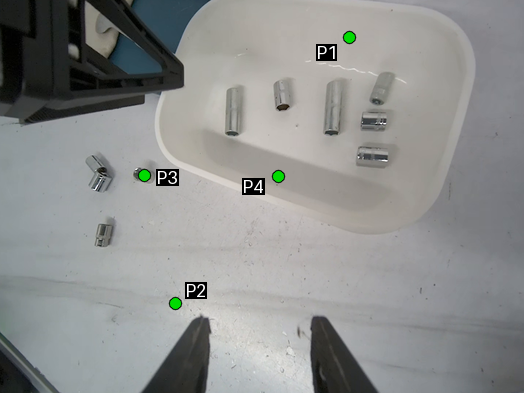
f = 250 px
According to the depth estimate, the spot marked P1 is 221 millimeters from the camera.
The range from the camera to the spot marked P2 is 277 millimeters.
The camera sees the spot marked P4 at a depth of 261 millimeters.
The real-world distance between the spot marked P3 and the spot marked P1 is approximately 260 millimeters.
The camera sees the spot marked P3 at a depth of 296 millimeters.
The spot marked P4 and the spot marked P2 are 175 millimeters apart.
